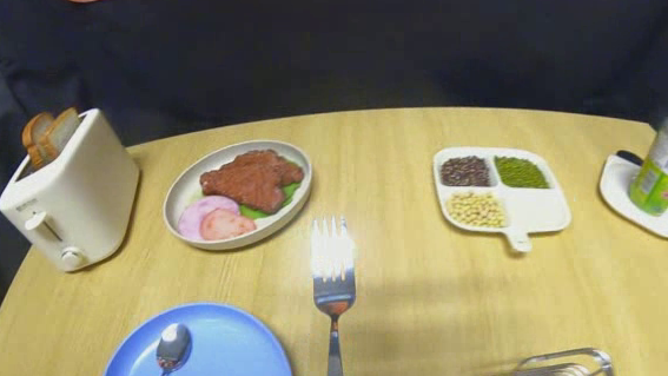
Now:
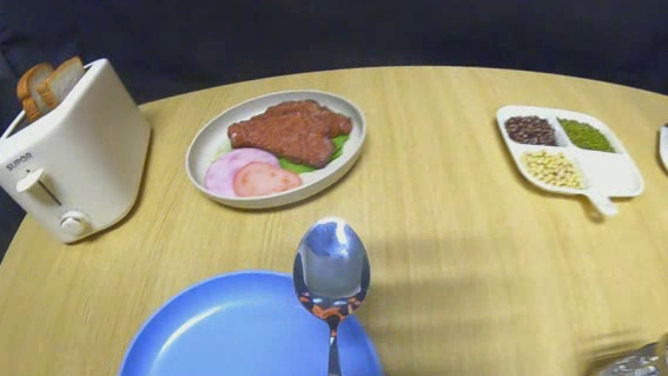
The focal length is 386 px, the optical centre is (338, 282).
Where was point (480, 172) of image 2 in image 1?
[409, 215]
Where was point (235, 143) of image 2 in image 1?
[205, 190]
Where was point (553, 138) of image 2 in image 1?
[485, 178]
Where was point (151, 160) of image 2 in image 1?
[139, 201]
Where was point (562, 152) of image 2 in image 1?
[490, 192]
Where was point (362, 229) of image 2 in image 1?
[301, 268]
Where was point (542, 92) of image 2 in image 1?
[490, 130]
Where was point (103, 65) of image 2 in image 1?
[95, 115]
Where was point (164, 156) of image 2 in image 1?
[149, 198]
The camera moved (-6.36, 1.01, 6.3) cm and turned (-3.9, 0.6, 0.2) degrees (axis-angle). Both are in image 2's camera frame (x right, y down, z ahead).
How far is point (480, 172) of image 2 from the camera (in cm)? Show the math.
Same point in image 1: (409, 215)
Lens distortion: too large to triangulate
Depth by eye ≈ 34.5 cm
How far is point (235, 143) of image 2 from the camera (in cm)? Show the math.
Same point in image 1: (205, 190)
Lens distortion: too large to triangulate
Depth by eye ≈ 38.9 cm
